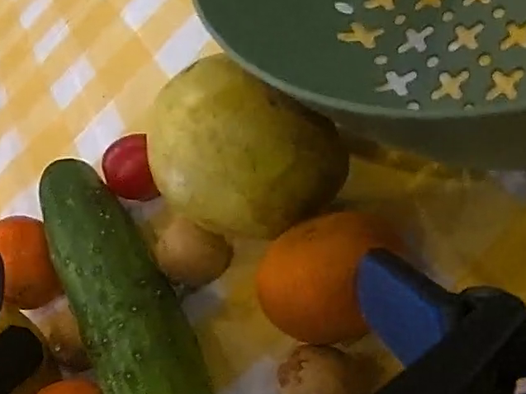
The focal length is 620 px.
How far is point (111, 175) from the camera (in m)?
0.255
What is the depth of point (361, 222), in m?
0.166
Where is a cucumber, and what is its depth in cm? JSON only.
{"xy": [147, 358], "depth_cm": 18.1}
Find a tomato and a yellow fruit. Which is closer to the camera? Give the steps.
Tomato: at (129, 176), depth ≈ 25.2 cm
Yellow fruit: at (243, 161), depth ≈ 18.0 cm
Comparison: 18.0 < 25.2
Answer: yellow fruit
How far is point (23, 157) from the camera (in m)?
0.344
